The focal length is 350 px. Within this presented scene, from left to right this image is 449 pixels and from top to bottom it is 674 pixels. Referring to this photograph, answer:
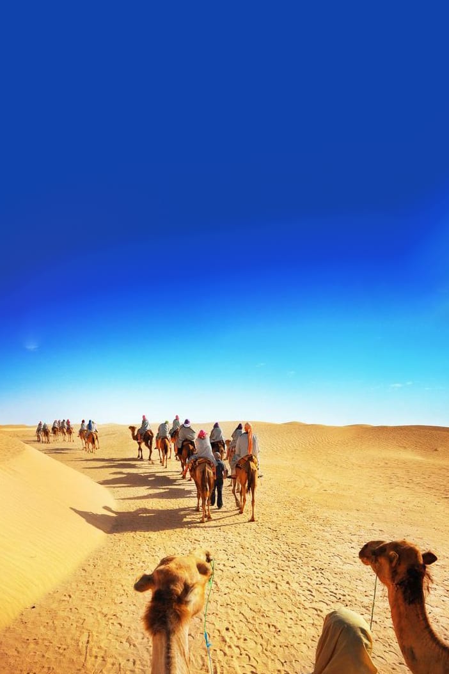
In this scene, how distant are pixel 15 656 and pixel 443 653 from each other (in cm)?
516

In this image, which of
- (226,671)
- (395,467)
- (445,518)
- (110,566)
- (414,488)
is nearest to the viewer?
(226,671)

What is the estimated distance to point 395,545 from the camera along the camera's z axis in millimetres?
3444

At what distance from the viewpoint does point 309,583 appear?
6703 millimetres

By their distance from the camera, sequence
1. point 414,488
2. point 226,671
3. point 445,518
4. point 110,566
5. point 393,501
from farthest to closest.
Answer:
point 414,488, point 393,501, point 445,518, point 110,566, point 226,671

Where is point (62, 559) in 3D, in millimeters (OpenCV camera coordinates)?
(-3329, 4618, 7278)

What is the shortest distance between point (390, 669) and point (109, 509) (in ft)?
30.1

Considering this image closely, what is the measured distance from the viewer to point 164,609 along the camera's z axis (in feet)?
5.89

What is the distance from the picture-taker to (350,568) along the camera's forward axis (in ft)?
24.5

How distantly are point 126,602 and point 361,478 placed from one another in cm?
1752

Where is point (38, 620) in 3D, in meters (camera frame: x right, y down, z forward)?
(-2.85, 4.39, 5.43)

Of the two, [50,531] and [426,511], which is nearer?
[50,531]

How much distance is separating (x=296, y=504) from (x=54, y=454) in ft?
74.0

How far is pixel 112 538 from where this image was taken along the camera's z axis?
9011 mm

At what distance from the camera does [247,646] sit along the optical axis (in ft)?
16.1

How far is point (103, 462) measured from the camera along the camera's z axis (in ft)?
77.3

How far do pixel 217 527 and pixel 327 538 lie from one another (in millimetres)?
2962

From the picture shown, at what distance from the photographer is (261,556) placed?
7.90m

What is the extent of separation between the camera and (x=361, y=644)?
2.74 metres

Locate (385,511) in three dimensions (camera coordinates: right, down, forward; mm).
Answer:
(5783, 6338, 12675)

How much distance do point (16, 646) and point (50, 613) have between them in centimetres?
80

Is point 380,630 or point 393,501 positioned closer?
point 380,630

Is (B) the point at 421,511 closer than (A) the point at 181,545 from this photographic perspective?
No
